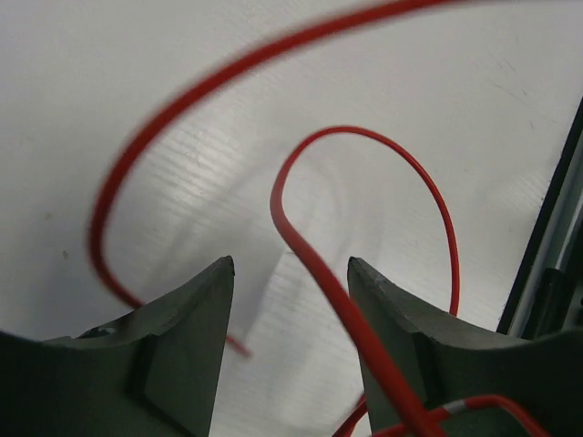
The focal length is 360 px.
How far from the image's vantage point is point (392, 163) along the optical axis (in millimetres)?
208

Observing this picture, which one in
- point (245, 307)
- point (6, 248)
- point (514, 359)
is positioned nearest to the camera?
point (514, 359)

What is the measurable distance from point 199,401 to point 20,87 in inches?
5.30

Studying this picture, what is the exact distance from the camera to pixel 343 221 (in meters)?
0.196

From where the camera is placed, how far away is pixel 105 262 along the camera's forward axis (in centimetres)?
15.0

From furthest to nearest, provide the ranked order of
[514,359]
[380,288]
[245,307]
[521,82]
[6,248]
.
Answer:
[521,82], [245,307], [6,248], [380,288], [514,359]

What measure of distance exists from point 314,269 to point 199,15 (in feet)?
0.436

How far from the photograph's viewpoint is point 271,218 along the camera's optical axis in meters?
0.179

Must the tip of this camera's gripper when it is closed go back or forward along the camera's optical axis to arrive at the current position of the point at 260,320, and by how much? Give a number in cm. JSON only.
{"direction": "forward", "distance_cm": 2.9}

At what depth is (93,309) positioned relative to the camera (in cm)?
14.9

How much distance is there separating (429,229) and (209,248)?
13.5 centimetres

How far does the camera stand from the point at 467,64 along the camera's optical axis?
23.1cm

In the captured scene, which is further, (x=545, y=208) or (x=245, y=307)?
(x=545, y=208)

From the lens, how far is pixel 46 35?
13.9 cm

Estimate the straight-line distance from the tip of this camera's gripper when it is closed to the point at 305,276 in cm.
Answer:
4.0

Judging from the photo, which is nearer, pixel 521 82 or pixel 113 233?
pixel 113 233

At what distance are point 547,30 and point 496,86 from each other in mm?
74

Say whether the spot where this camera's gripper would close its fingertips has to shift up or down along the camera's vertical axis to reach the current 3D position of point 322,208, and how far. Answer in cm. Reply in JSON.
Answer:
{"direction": "up", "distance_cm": 2.6}

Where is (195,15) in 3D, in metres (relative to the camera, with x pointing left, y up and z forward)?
(0.045, 0.095, 0.161)

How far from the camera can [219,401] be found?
172 millimetres

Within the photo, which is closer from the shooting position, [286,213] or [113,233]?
[113,233]

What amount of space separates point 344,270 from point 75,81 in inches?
6.04

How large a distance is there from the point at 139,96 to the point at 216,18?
0.170 feet

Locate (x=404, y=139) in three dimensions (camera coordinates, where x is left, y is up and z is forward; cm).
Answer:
(-6.5, 5.0, 21.1)

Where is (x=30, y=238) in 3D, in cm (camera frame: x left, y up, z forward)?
(10.4, -0.5, 13.9)

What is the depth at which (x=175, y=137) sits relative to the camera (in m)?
0.159

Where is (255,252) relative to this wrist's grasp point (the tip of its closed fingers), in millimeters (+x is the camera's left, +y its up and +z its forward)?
(17, 3, 27)
